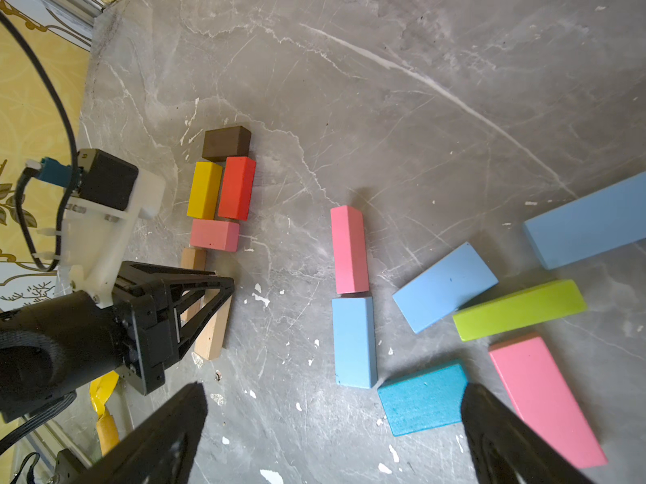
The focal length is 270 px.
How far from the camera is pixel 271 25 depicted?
30.1 cm

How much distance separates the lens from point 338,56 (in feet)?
0.831

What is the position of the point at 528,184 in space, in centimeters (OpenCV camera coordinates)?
(13.0, -3.4, 17.1)

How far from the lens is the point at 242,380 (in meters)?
0.271

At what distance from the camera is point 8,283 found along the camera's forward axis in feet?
1.638

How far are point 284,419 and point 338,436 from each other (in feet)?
0.178

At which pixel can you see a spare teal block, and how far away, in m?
(423, 398), 0.174 m

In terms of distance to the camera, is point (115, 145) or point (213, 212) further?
point (115, 145)

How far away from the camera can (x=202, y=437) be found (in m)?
0.291

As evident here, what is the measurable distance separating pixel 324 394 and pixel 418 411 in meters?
0.080

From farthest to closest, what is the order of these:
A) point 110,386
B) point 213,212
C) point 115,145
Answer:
point 115,145
point 110,386
point 213,212

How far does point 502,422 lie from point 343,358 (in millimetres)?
140

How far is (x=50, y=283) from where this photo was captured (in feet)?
1.784

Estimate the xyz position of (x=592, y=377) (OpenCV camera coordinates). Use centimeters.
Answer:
(14.8, 7.0, 14.7)

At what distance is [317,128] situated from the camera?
257 mm

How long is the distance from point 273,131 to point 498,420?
0.277 meters

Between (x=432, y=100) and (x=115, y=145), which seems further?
(x=115, y=145)

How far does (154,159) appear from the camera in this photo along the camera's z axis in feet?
1.287
